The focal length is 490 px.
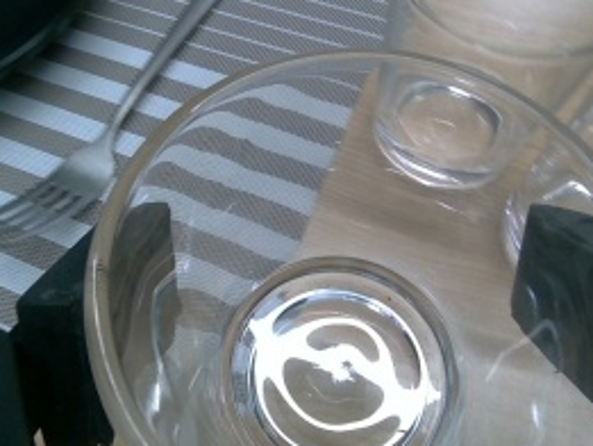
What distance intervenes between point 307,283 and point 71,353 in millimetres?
77

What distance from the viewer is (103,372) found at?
0.066 meters

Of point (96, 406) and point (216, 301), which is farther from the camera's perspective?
point (216, 301)

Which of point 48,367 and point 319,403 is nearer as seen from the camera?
point 48,367

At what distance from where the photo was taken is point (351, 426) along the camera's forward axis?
113 mm

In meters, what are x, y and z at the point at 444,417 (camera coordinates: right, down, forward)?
(0.033, 0.044, 0.112)

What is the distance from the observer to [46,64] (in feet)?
0.761

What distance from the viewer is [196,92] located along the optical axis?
0.741ft

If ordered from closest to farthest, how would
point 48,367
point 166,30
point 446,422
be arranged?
point 48,367, point 446,422, point 166,30

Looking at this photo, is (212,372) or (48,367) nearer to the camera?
(48,367)

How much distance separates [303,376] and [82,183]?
0.134 m

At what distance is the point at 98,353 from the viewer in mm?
67

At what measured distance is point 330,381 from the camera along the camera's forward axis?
11.9 centimetres

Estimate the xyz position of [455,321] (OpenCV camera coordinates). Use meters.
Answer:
(0.040, 0.025, 0.126)

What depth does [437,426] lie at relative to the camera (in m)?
0.111

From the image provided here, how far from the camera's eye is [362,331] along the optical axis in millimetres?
128

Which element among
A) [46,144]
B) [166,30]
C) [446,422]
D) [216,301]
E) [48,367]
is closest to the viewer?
[48,367]

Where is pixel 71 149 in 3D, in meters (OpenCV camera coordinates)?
(-0.097, -0.032, 0.212)

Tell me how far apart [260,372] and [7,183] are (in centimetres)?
14.8

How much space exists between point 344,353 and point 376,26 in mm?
182

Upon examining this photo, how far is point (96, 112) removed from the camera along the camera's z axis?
0.220m

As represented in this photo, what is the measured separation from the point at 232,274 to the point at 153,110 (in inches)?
4.52

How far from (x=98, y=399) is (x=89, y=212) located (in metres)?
0.143
